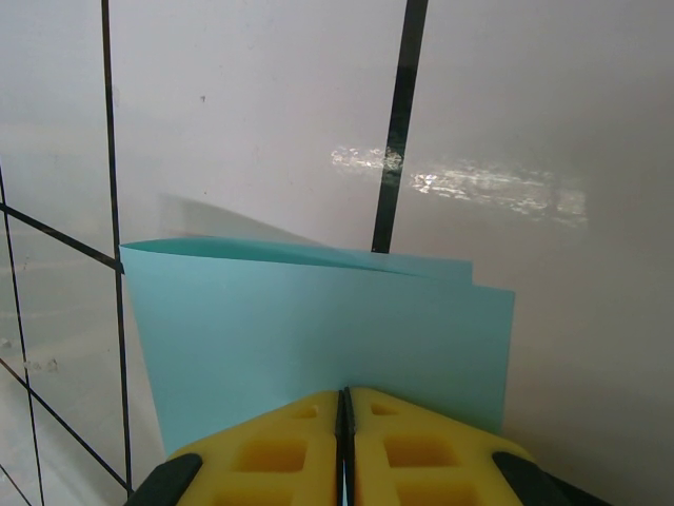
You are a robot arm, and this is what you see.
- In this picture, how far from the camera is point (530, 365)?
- Maybe 7.0 cm.
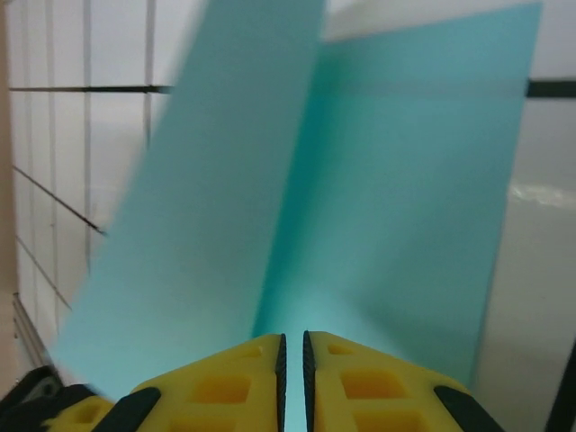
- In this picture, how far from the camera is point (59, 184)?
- Maybe 33.0 cm.
